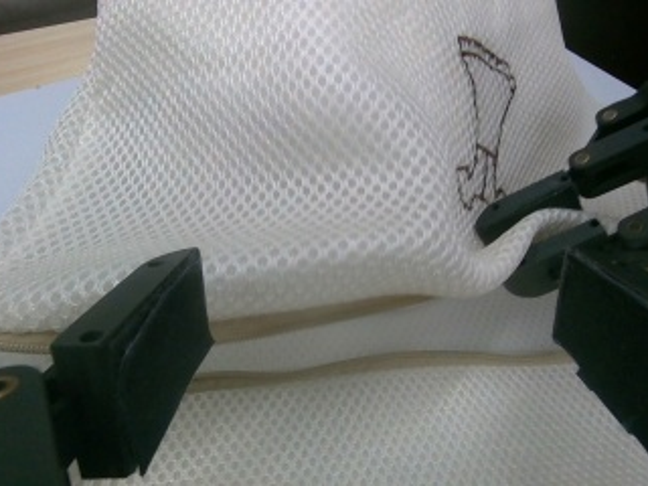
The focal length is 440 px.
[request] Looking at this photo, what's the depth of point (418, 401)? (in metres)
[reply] around 0.173 metres
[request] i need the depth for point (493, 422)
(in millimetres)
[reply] around 171 millimetres
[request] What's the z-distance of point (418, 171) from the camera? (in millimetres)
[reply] around 132 millimetres
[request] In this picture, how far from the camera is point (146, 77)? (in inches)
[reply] around 6.7 inches
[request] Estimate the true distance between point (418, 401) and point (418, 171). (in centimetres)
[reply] around 9.4 centimetres
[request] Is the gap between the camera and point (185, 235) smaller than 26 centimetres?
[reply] yes
